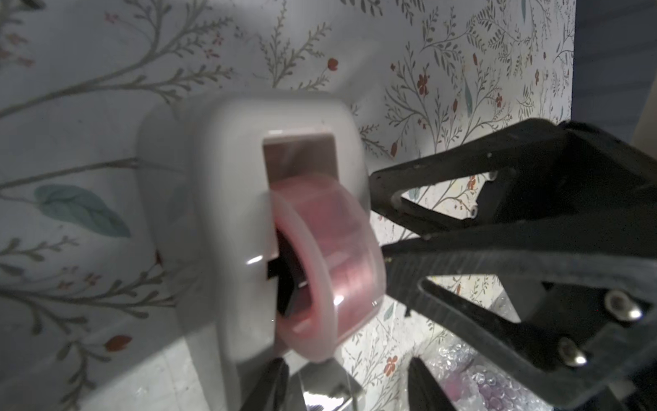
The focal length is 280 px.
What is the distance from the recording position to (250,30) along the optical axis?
112mm

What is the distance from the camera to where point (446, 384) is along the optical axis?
0.735 feet

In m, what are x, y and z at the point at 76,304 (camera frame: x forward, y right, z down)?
(0.086, -0.073, 0.027)

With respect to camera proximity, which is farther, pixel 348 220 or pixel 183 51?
pixel 183 51

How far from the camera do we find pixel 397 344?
0.639 ft

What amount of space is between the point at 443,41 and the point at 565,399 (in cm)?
20.4

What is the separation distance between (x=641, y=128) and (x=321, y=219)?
0.121 metres

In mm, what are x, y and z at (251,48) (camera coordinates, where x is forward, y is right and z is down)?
(113, -29, -57)

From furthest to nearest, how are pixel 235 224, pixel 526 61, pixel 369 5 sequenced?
pixel 526 61 → pixel 369 5 → pixel 235 224

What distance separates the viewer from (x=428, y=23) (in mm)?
186

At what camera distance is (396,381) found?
0.198 metres

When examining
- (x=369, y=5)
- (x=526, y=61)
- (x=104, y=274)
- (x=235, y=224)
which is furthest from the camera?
(x=526, y=61)

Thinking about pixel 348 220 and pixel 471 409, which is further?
pixel 471 409

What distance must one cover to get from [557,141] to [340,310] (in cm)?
9.2

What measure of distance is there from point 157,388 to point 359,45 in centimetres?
16.5

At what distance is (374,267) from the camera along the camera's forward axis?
7.3cm

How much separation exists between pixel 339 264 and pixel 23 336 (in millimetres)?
88

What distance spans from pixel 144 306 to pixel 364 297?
0.076m

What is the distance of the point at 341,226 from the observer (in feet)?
0.233

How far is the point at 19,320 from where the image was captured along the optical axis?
79 mm

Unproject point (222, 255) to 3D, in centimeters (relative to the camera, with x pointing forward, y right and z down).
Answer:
(6.5, -2.4, 1.1)

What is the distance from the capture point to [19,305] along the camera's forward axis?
0.079 m
